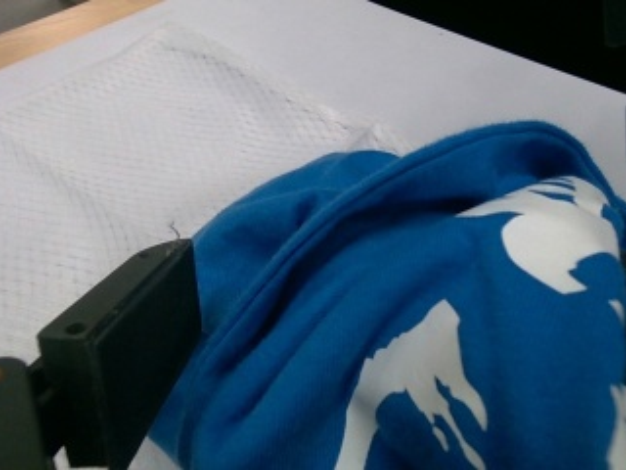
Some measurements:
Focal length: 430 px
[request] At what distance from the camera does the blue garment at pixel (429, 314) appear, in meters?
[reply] About 0.07 meters
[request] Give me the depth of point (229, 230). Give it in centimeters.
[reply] About 12 centimeters
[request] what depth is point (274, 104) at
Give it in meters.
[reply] About 0.28 meters
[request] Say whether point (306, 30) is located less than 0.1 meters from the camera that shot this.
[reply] No
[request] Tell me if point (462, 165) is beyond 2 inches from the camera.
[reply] Yes
